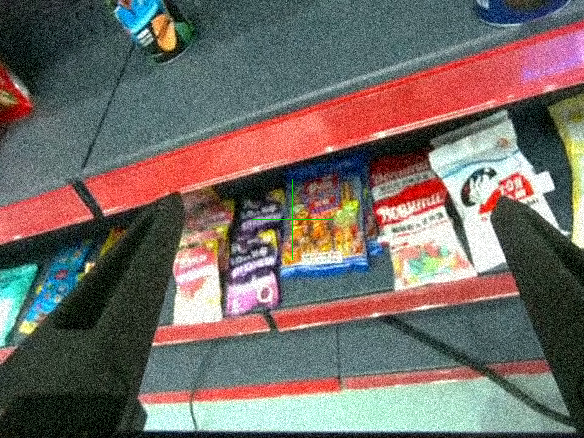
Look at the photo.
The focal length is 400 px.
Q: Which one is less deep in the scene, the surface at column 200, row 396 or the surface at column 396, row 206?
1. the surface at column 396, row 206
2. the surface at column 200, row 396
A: 1
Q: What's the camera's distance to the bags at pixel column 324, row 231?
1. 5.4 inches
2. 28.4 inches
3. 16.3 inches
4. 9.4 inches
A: 2
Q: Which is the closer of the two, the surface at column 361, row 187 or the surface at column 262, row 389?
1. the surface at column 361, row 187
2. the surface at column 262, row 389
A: 1
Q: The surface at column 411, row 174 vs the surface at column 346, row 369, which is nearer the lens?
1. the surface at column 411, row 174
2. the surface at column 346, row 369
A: 1
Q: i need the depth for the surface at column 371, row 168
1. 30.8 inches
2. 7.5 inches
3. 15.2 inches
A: 1
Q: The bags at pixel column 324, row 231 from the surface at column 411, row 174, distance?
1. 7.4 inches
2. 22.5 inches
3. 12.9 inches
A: 1
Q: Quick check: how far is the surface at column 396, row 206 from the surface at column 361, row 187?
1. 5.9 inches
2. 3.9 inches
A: 2
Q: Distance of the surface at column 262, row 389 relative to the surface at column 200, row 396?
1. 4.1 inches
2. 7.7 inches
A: 2
